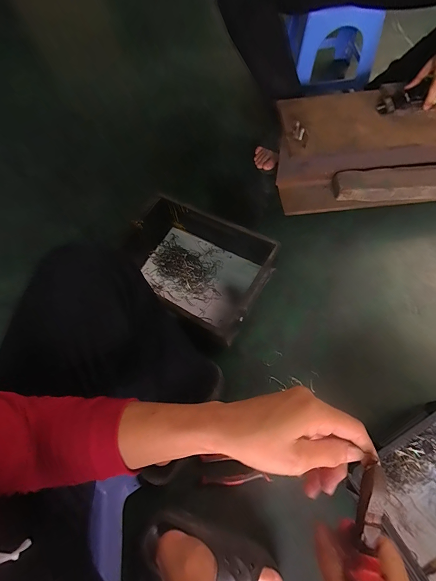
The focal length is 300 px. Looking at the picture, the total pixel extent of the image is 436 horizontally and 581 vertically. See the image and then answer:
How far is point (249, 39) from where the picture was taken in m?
0.667

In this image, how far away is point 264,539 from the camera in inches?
20.94

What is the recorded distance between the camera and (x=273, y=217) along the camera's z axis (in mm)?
819

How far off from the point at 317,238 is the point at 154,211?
1.402 feet

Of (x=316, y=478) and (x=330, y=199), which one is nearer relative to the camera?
(x=316, y=478)

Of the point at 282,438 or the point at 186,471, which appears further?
the point at 186,471

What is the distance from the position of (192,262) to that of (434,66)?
690 millimetres

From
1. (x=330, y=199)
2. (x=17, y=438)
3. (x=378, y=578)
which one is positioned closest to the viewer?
(x=378, y=578)

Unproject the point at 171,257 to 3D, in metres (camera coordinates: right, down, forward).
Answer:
(-0.121, -0.087, 0.775)

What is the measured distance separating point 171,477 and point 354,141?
30.85 inches

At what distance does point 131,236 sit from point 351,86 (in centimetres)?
89.1

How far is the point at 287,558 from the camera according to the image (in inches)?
20.39

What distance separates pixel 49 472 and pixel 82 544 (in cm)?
16.9

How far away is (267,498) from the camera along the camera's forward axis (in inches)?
21.61

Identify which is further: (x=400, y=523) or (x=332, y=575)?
(x=400, y=523)

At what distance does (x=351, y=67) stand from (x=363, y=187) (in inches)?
24.94

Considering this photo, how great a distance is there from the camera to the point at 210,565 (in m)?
0.446

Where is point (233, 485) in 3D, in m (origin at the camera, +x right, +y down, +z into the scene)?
(0.029, 0.363, 0.552)

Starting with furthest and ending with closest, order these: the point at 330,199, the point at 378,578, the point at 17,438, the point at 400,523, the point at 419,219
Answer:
1. the point at 330,199
2. the point at 419,219
3. the point at 400,523
4. the point at 17,438
5. the point at 378,578

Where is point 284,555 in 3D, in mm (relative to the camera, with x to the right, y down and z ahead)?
(116, 467, 520)

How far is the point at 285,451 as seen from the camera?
215 mm

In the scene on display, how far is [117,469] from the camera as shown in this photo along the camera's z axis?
10.89 inches

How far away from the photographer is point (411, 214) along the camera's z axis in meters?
0.800
